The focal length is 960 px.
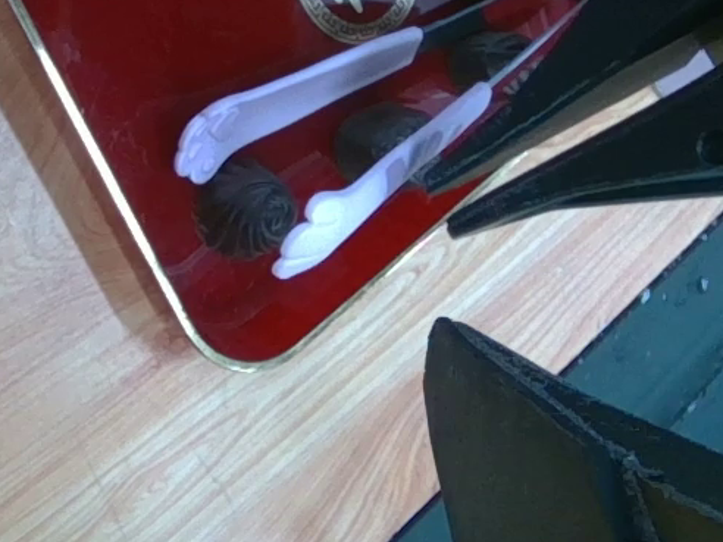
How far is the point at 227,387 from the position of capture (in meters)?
0.295

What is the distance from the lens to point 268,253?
0.292 metres

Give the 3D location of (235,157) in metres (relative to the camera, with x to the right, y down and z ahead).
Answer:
(-0.038, -0.034, 0.283)

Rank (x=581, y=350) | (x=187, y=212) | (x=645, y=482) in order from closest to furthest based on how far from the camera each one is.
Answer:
(x=645, y=482) → (x=187, y=212) → (x=581, y=350)

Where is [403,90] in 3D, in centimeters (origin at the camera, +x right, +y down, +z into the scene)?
(1.2, -6.0, 32.4)

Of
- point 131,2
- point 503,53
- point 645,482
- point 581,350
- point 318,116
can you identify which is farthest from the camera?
point 581,350

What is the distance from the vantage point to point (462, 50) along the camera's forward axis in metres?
0.335

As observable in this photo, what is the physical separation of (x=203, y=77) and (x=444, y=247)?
11.9 cm

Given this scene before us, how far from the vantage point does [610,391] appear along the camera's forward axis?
42.8 cm

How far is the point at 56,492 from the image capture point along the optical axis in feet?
0.850

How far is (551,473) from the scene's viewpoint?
0.352ft

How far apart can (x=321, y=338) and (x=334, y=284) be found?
0.023 metres

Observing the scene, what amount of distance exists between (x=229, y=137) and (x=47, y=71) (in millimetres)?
62

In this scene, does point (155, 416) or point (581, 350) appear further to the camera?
point (581, 350)

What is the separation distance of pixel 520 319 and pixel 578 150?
159mm

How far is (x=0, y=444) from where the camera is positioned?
24.5 centimetres

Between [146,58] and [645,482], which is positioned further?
[146,58]

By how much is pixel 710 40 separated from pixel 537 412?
5.78 inches

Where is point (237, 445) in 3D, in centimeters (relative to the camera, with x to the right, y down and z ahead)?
(-4.0, 5.5, 30.1)

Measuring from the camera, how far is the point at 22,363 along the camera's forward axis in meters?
0.247

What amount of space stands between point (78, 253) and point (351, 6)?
0.120 m

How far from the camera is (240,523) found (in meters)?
0.306

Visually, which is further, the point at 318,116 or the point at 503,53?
the point at 503,53
